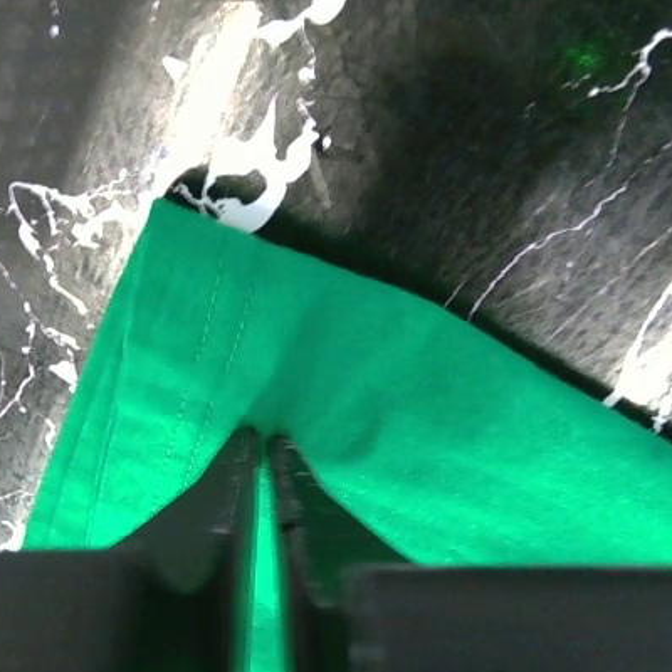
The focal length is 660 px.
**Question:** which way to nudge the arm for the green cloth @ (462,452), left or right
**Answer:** right

